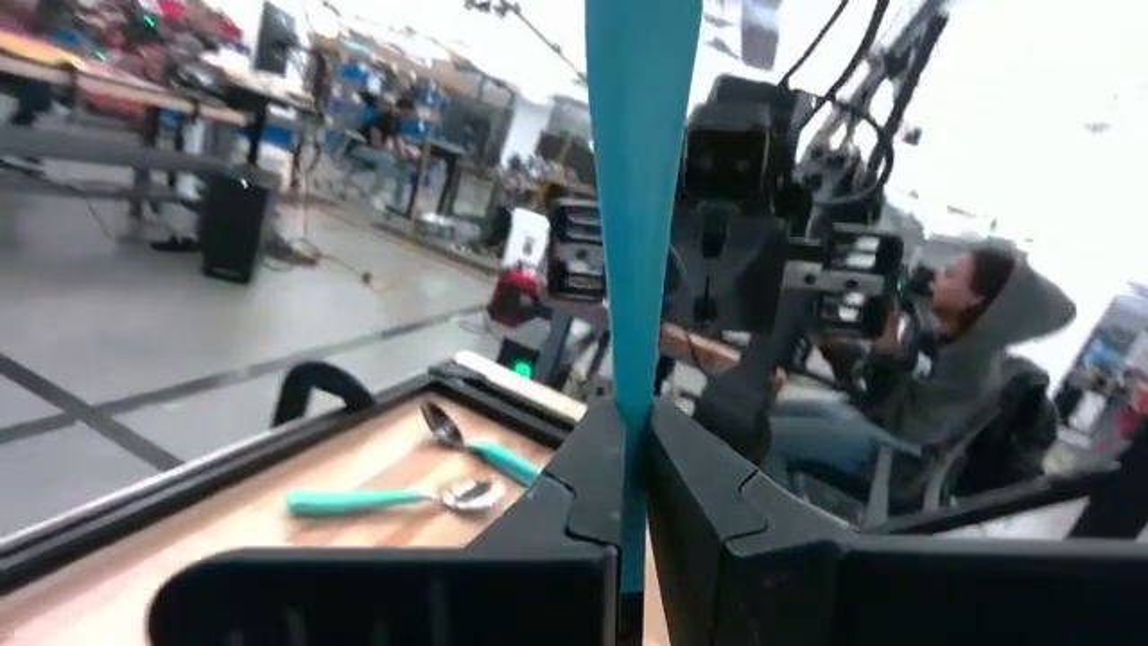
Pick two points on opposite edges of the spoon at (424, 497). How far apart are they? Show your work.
Physical span: about 19.2 cm
Opposite edges: (287, 502), (502, 495)
Apparent span = sqrt((502 - 287)^2 + (502 - 495)^2) = 215 px
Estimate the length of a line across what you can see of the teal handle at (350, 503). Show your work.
Physical span: about 11.1 cm
Opposite edges: (287, 504), (420, 502)
Apparent span = sqrt((420 - 287)^2 + (504 - 502)^2) = 133 px
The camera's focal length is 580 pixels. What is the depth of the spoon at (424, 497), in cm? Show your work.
Depth = focal length * physical span / apparent span = 580 * 19.2 / 215 = 51.8 cm
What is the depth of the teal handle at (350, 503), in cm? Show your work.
Depth = focal length * physical span / apparent span = 580 * 11.1 / 133 = 48.4 cm
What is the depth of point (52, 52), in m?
2.71
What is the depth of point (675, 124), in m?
0.09
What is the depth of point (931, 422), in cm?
164.7
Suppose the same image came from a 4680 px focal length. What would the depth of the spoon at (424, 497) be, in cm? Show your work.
Depth = focal length * physical span / apparent span = 4680 * 19.2 / 215 = 417.9 cm
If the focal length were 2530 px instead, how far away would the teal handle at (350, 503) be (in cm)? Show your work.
Depth = focal length * physical span / apparent span = 2530 * 11.1 / 133 = 211.2 cm
